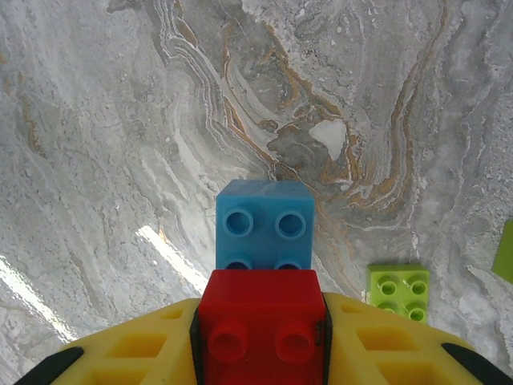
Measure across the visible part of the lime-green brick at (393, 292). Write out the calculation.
Real size ≈ 3.1 cm
Edges: (367, 291), (428, 294)
Size in the image = √((428 - 367)² + (294 - 291)²) = 61 px
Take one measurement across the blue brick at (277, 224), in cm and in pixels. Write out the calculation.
Real size ≈ 3.0 cm
Edges: (216, 224), (313, 225)
Size in the image = √((313 - 216)² + (225 - 224)²) = 97 px
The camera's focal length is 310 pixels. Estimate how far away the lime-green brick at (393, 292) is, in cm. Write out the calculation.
Depth = focal length · real size / size in the image = 310 · 3.1 / 61 = 15.8 cm
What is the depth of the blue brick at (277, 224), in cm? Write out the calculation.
Depth = focal length · real size / size in the image = 310 · 3.0 / 97 = 9.6 cm
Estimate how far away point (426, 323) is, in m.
0.185
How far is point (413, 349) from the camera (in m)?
0.062
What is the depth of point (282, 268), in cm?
10.0
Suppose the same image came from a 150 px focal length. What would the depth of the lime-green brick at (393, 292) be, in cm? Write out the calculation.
Depth = focal length · real size / size in the image = 150 · 3.1 / 61 = 7.6 cm
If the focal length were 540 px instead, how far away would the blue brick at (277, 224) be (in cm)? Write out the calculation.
Depth = focal length · real size / size in the image = 540 · 3.0 / 97 = 16.7 cm
